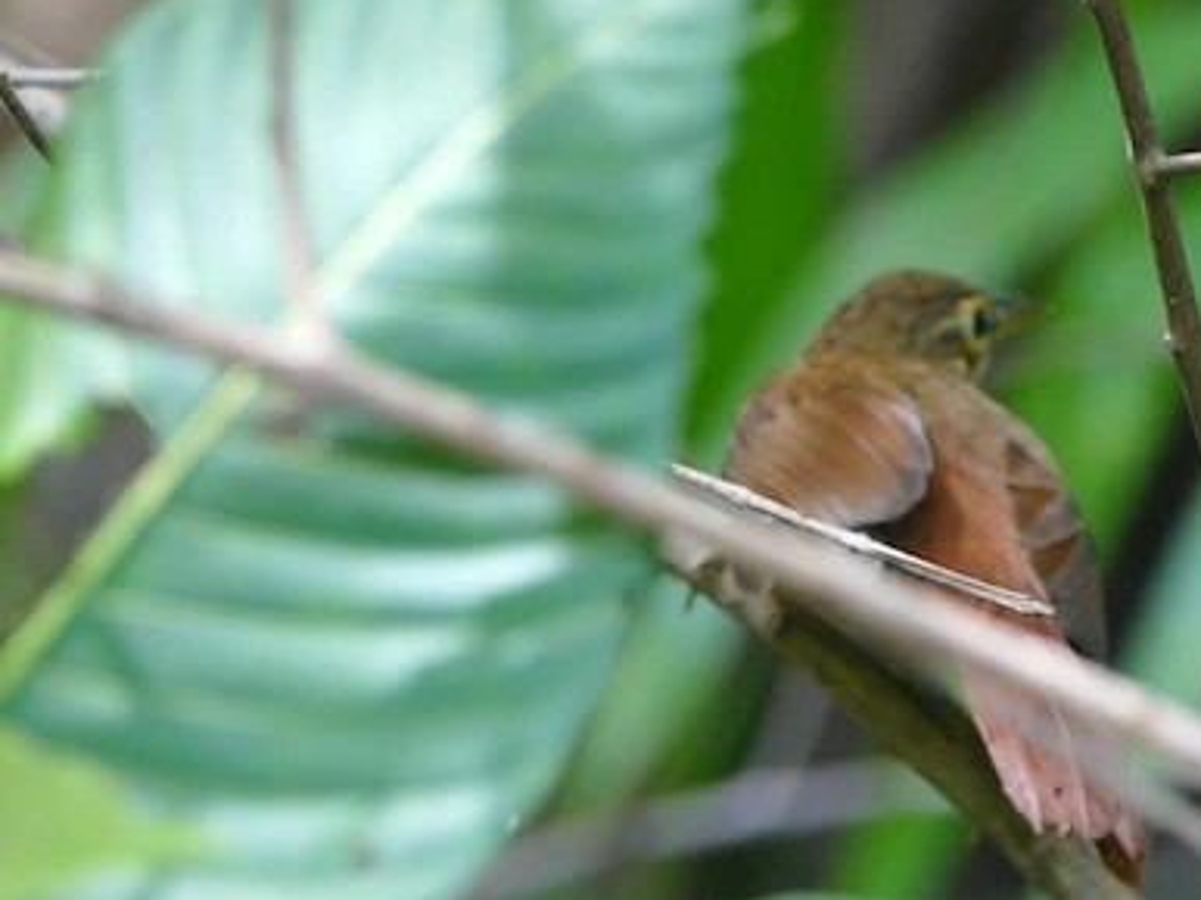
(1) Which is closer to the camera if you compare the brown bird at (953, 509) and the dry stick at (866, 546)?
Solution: The dry stick
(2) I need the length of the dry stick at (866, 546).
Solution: 69 millimeters
